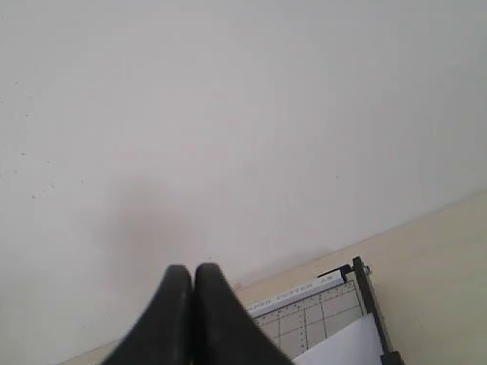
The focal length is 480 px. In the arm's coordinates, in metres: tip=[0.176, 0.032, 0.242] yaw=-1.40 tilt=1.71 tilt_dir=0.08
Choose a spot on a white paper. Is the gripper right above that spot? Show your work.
White paper: at (344, 362)
Going straight down, the gripper lands: below the picture
Error right in the picture ≈ 0.021 m
Error up in the picture ≈ 0.269 m
Picture right, in the arm's axes = (cos(yaw), sin(yaw)) = (cos(-1.40), sin(-1.40)) = (0.170, -0.985)
Picture up, in the arm's axes = (-sin(yaw), cos(yaw)) = (0.985, 0.170)
Move = error right × picture right + error up × picture up = 0.021 × (0.170, -0.985) + 0.269 × (0.985, 0.170) = (0.269, 0.025) m
New position = tip + move = (0.176, 0.032) + (0.269, 0.025) = (0.445, 0.057) m
Distance to move = √(0.269² + 0.025²) = 0.270 m
Lined up (within 0.02 m)? 0.270 ≥ 0.02, so no
